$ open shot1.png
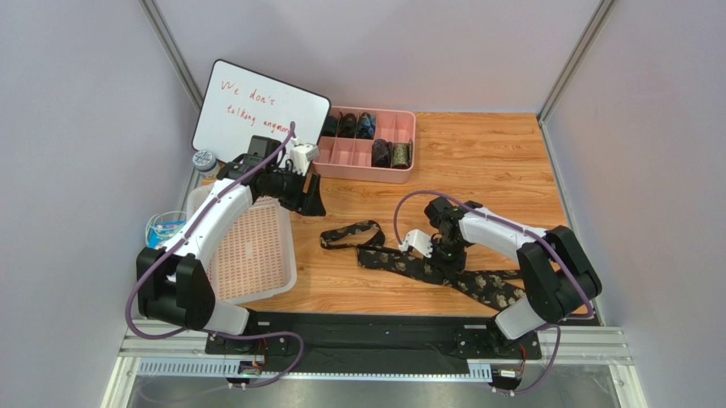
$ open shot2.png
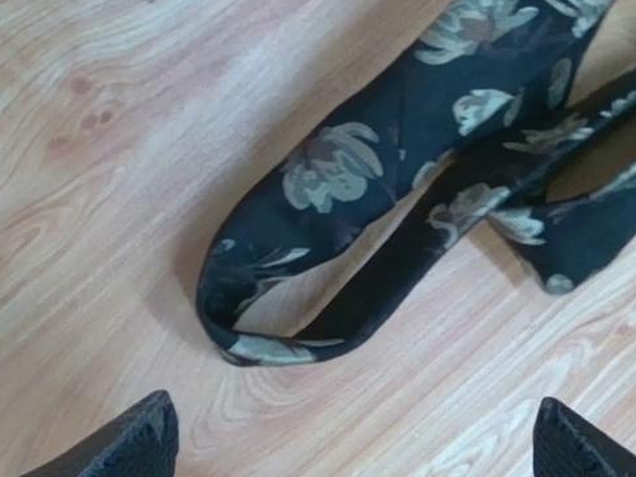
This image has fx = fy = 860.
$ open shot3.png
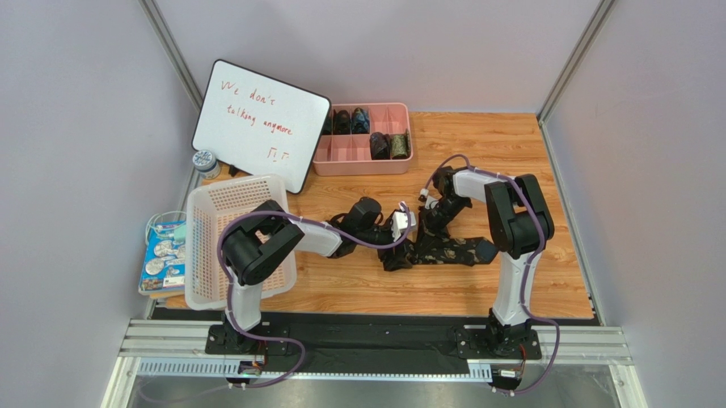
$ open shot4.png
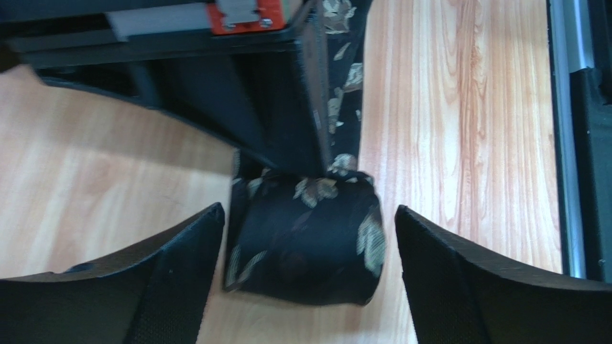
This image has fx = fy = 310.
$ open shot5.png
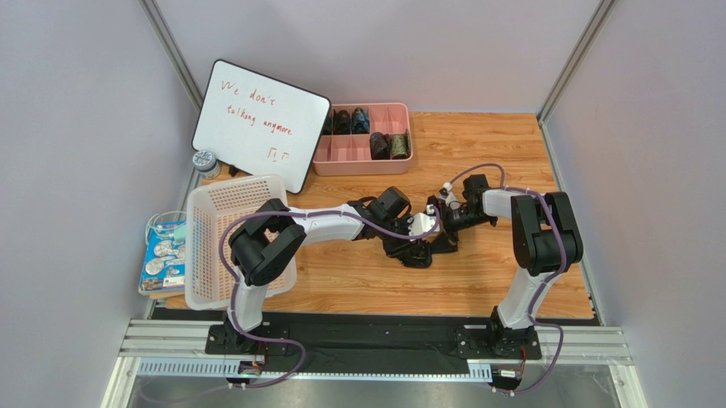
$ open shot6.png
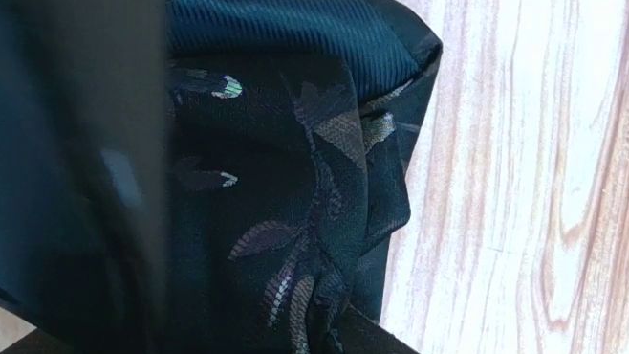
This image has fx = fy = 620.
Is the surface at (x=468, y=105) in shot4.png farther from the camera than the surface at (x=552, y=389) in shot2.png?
No.
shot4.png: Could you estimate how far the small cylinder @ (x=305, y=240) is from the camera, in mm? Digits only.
130
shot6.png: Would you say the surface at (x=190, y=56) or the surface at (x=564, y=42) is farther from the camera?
surface at (x=564, y=42)
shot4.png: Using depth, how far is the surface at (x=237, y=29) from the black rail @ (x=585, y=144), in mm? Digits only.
241
